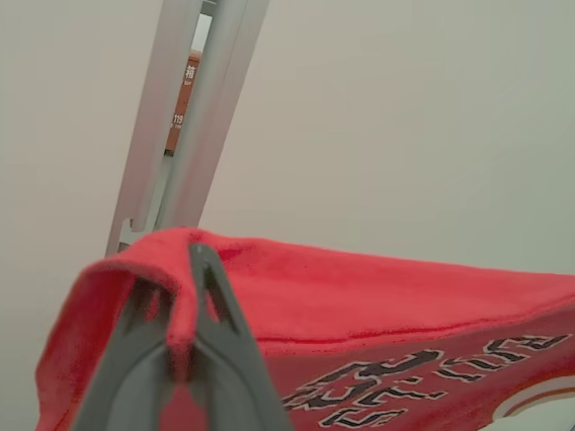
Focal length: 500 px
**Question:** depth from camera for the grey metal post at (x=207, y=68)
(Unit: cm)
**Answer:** The camera is separated from the grey metal post at (x=207, y=68) by 39.8 centimeters.

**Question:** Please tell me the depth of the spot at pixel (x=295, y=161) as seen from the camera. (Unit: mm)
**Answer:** The estimated depth of the spot at pixel (x=295, y=161) from the camera is 474 millimeters.

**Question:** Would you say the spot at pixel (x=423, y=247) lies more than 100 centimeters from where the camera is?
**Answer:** no

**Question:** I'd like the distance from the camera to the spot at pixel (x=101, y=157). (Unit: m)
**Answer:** The spot at pixel (x=101, y=157) lies at roughly 0.378 meters from the camera.

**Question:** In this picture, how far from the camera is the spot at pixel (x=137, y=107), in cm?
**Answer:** The spot at pixel (x=137, y=107) appears at a camera distance of 37.8 centimeters.

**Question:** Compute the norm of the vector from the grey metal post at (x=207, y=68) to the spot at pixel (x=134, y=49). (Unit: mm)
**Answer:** The direct distance between the grey metal post at (x=207, y=68) and the spot at pixel (x=134, y=49) works out to 62 millimeters.

